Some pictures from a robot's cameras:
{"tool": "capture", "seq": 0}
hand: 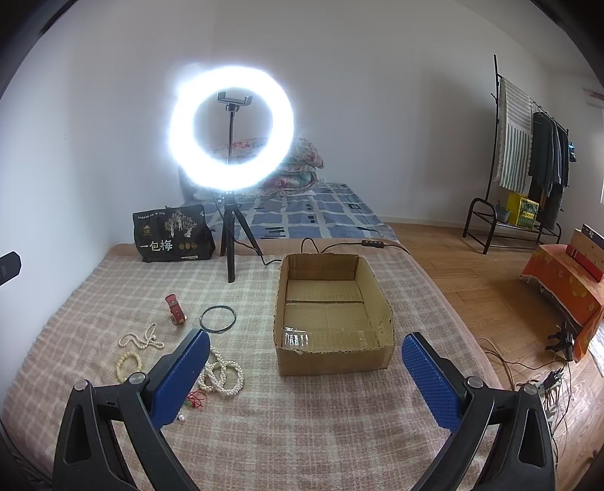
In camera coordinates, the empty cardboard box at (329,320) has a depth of 403 mm.
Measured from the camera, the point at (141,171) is 740 mm away.
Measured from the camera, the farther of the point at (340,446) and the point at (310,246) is the point at (310,246).
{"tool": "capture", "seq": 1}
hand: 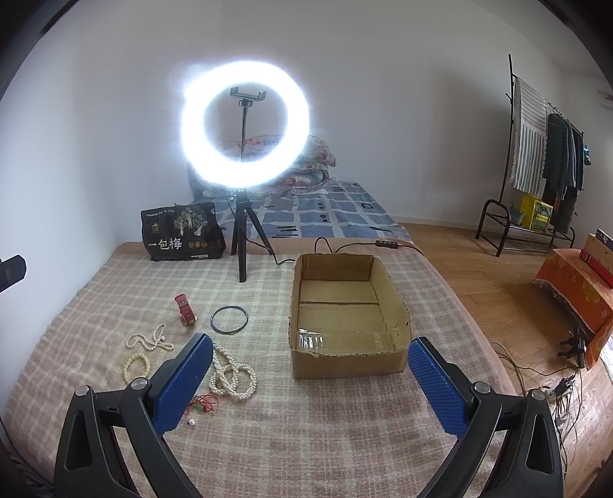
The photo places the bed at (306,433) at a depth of 234 mm.
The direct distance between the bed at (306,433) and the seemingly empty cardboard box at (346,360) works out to 106 mm.
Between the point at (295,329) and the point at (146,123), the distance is 954 mm.
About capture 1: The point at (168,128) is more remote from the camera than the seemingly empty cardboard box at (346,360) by 539 mm.
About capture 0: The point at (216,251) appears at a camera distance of 634 mm.
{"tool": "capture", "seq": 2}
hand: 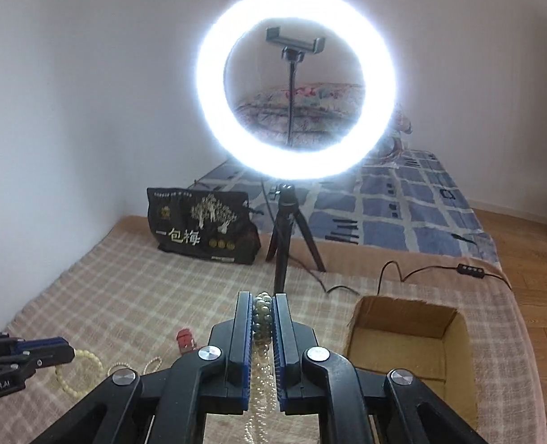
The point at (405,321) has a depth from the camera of 363 mm.
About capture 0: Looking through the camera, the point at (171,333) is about 360 mm away.
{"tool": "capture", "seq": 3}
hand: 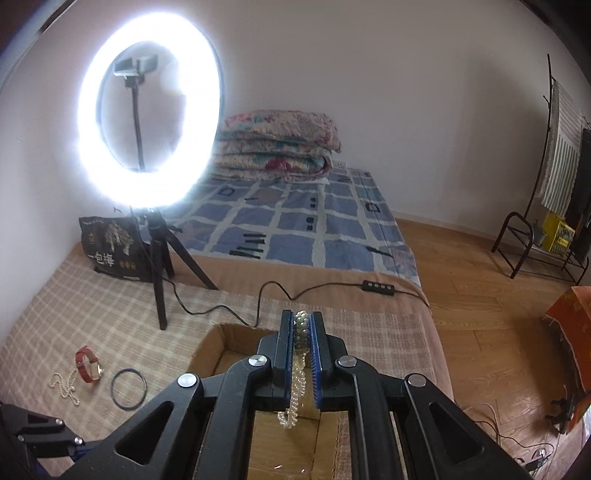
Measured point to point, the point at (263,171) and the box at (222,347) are 850 mm apart.
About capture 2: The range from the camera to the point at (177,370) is 67 mm.
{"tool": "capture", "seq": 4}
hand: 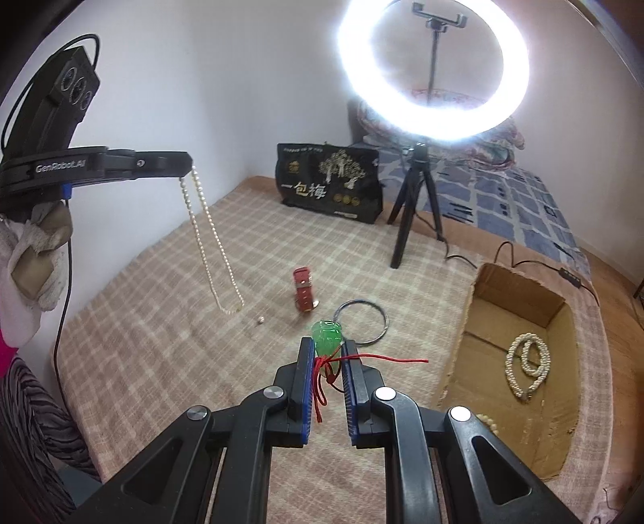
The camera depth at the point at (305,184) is 504 mm.
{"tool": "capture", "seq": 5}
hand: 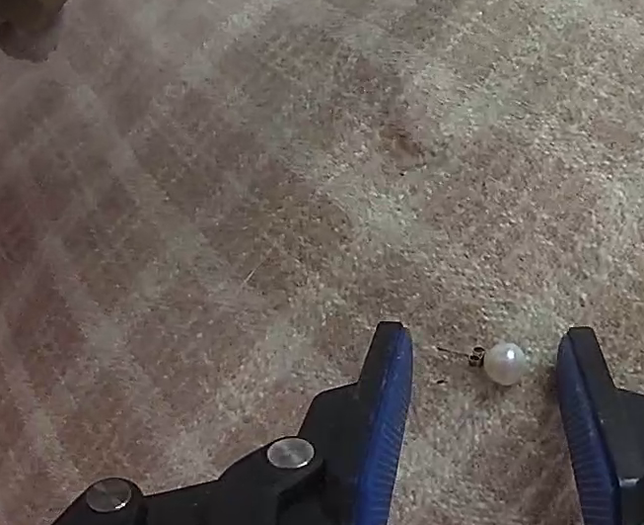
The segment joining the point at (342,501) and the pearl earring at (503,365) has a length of 57 mm.
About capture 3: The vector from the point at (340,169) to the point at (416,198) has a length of 601 mm.
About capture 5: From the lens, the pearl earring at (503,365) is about 120 mm away.
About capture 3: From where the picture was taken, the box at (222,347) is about 292 mm away.
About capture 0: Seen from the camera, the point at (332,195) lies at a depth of 1319 mm.
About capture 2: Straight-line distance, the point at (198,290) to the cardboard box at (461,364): 448 mm.
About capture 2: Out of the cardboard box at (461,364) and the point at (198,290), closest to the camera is the cardboard box at (461,364).
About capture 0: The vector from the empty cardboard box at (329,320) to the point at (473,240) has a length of 1908 mm.
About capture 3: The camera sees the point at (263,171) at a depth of 1000 mm.
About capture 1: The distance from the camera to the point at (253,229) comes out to 806 mm.
